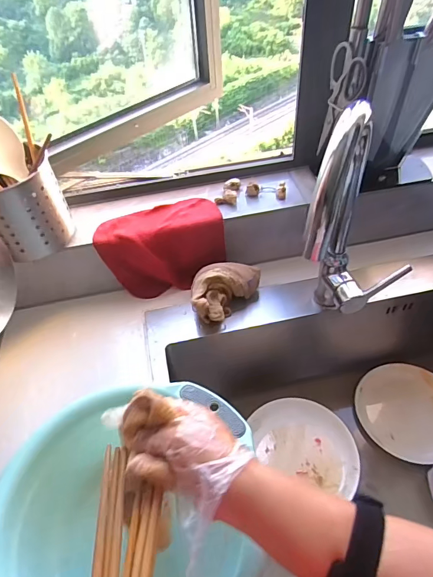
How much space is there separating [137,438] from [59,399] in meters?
0.255

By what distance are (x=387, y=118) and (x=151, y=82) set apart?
49.7 cm

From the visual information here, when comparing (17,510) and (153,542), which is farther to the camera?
(17,510)

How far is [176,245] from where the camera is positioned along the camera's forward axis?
2.095ft

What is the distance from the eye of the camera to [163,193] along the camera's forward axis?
2.335ft

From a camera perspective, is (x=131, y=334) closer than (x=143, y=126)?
Yes

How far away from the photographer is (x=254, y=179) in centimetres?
69.6

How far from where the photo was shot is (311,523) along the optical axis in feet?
0.940

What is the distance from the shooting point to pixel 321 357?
92.8 cm

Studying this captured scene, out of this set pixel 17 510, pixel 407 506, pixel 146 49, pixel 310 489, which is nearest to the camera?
pixel 310 489

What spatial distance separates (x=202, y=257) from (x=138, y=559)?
0.436 metres

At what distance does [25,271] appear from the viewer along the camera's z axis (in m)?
0.585

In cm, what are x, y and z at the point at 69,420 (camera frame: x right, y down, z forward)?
(-16.9, 15.3, 46.5)

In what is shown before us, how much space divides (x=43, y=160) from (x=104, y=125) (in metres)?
0.274

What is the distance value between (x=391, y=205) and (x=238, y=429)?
0.564m

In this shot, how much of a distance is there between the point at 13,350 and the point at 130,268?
0.711 ft

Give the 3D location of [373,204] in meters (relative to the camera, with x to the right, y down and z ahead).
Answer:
(0.317, -0.170, 0.813)

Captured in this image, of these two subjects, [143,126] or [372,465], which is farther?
[143,126]

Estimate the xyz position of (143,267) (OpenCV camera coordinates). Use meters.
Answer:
(-0.118, -0.034, 0.652)

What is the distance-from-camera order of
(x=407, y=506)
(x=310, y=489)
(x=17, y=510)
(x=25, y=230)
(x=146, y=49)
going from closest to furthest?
(x=310, y=489) → (x=17, y=510) → (x=25, y=230) → (x=407, y=506) → (x=146, y=49)

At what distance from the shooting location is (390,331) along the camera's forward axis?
826 mm

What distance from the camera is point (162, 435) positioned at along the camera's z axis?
1.122 feet

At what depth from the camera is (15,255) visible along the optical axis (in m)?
0.573
